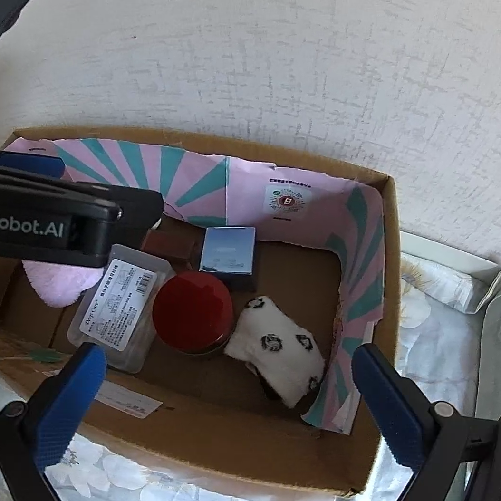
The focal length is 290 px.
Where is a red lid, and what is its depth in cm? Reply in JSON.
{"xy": [193, 314], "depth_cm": 17.0}
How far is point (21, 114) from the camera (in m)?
0.178
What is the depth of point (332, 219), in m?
0.182
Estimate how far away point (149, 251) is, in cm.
21.3
